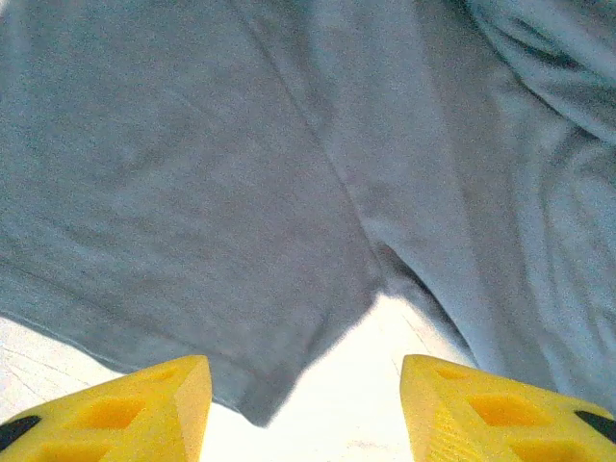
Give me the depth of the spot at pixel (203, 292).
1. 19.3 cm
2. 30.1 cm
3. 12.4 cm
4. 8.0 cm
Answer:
1.
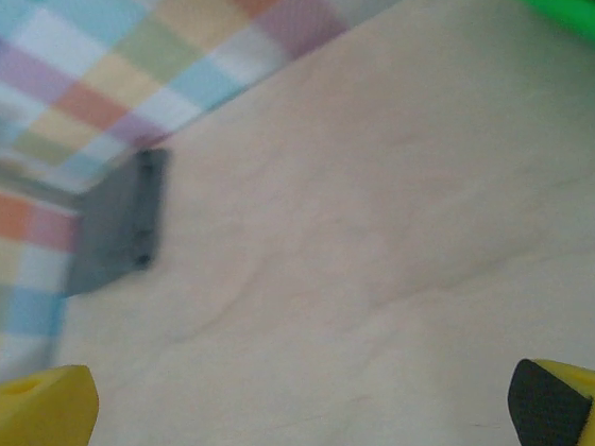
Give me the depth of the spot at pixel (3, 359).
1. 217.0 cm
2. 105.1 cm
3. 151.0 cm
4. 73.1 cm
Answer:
4.
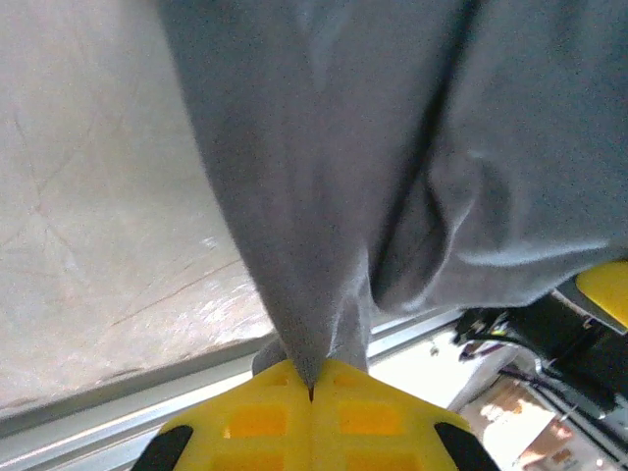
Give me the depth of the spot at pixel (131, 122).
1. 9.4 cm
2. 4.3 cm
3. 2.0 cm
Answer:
1.
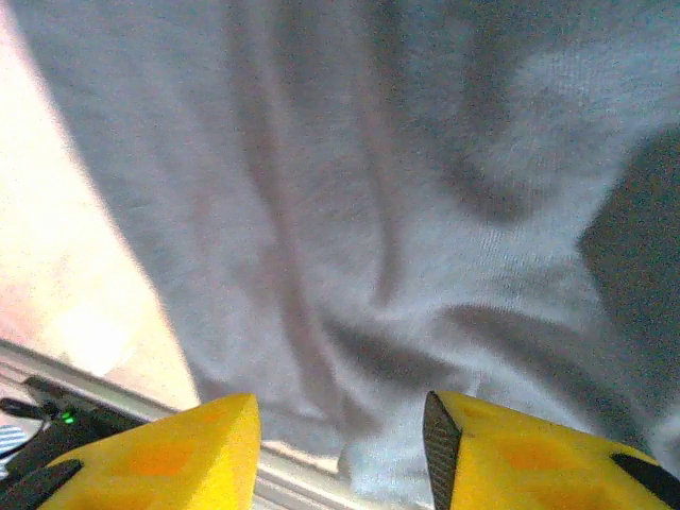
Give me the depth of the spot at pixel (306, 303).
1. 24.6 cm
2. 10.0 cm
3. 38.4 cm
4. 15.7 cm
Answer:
4.
